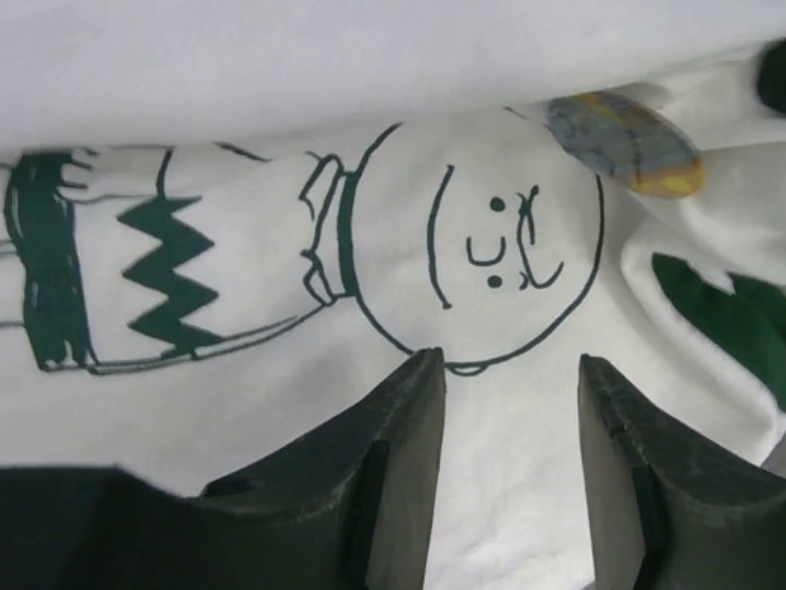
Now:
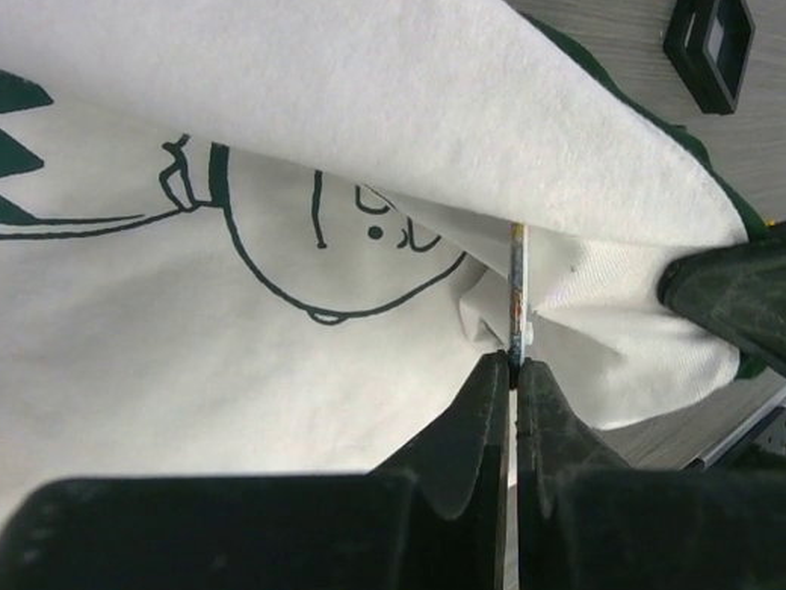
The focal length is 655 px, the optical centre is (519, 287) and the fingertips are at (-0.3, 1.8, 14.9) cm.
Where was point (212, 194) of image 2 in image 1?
[345, 286]
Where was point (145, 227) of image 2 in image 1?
[300, 326]
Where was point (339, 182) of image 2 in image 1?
[448, 247]
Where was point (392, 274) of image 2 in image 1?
[522, 317]
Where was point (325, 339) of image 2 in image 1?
[471, 390]
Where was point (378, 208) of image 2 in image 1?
[492, 258]
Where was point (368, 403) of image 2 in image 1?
[532, 440]
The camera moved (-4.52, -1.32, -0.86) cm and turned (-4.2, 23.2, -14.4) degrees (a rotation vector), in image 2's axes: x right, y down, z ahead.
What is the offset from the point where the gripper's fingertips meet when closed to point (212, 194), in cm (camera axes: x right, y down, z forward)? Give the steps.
Match in image 1: (345, 286)
Lens distortion: small
With the camera's turn undone = (345, 286) rotated by (4.2, -23.2, 14.4) degrees = (22, 140)
Shift in x = 22 - 212 = -190 px
Pixels from centre = 22 - 519 = -497 px
Depth = (focal length * move right - pixels from centre * move ahead) / shift = (655 * (-4.52) - (-497) * (-0.86)) / (-190) = (-2960.6 - 427.42) / (-190) = -3388.02 / (-190) = 17.8 cm
Right of the camera = (x - centre x) * depth / focal length = (212 - 519) * 17.8 / 655 = -8.3 cm
Down from the camera = (y - centre y) * depth / focal length = (194 - 287) * 17.8 / 655 = -2.5 cm
From the fingertips = (right, down, depth) - fingertips = (-8.3, -2.5, 17.8) - (-0.3, 1.8, 14.9) = (-8.0, -4.3, 2.9) cm
Would closing now pinch that exact spot? no
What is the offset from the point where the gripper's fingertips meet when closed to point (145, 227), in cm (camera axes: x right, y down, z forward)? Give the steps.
Match in image 1: (300, 326)
Lens distortion: small
With the camera's turn undone = (300, 326) rotated by (4.2, -23.2, 14.4) degrees = (-59, 171)
Shift in x = -59 - 145 = -204 px
Pixels from centre = -59 - 519 = -578 px
Depth = (focal length * move right - pixels from centre * move ahead) / shift = (655 * (-4.52) - (-578) * (-0.86)) / (-204) = (-2960.6 - 497.08) / (-204) = -3457.68 / (-204) = 16.9 cm
Right of the camera = (x - centre x) * depth / focal length = (145 - 519) * 16.9 / 655 = -9.6 cm
Down from the camera = (y - centre y) * depth / focal length = (227 - 287) * 16.9 / 655 = -1.5 cm
From the fingertips = (right, down, depth) - fingertips = (-9.6, -1.5, 16.9) - (-0.3, 1.8, 14.9) = (-9.3, -3.3, 2.0) cm
Would closing now pinch that exact spot? no
